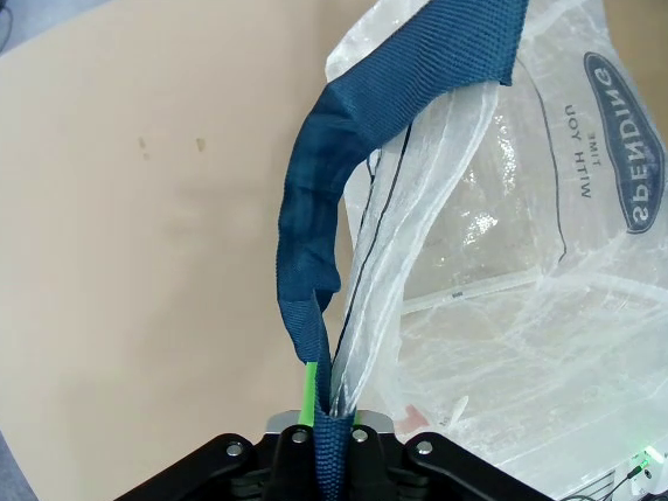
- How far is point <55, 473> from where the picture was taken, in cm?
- Somewhere near 38.8 centimetres.
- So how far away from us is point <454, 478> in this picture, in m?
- Somewhere near 0.085 metres.
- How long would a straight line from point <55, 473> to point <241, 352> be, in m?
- Best guess: 0.306 metres.
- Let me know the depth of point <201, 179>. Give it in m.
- Roughly 0.388 metres from the viewpoint.
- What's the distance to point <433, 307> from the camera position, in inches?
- Somewhere near 16.1 inches.
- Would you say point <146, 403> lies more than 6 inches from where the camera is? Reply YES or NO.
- YES.
